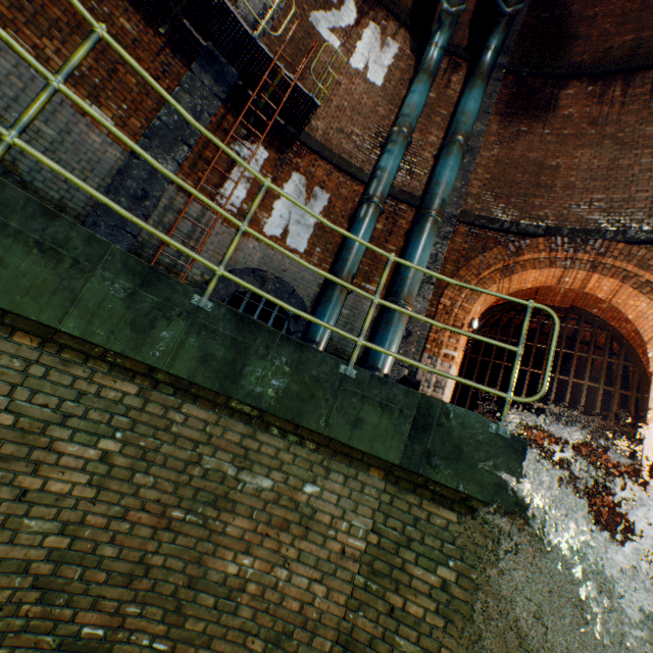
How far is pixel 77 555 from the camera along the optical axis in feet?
8.18

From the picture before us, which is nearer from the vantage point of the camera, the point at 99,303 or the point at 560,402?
the point at 99,303

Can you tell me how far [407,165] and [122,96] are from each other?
19.3 feet

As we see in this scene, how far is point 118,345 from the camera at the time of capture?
7.86 feet

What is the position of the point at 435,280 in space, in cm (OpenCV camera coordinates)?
(231, -99, 695)

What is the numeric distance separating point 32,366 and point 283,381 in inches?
72.4

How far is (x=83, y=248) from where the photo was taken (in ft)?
7.38

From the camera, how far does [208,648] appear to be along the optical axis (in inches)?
107

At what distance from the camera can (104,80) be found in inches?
197

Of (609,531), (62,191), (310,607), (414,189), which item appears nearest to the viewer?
(609,531)

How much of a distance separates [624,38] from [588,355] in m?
8.10

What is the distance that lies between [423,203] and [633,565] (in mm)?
6540

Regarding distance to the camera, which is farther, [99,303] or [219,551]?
[219,551]

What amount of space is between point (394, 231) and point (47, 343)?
6.63 m

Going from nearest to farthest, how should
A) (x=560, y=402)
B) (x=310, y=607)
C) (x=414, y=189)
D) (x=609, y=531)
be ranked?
(x=609, y=531) < (x=310, y=607) < (x=414, y=189) < (x=560, y=402)

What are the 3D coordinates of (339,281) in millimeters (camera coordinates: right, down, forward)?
(124, -442, 3182)

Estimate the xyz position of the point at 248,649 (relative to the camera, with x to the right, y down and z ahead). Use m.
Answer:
(-0.66, 2.74, 2.77)

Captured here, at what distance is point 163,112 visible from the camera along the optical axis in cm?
546

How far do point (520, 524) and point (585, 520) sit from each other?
48 cm

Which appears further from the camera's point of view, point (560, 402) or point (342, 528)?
point (560, 402)

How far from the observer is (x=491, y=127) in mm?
8344

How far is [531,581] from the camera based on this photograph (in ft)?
8.96

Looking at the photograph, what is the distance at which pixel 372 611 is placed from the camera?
113 inches
